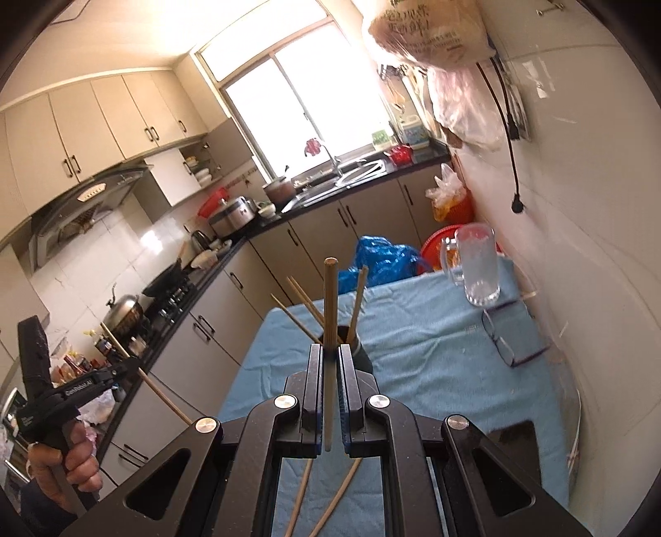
point (x=374, y=232) observed depth = 5.0 ft
point (x=387, y=294) depth = 2.1 ft
point (x=134, y=437) z-depth = 2.2 ft
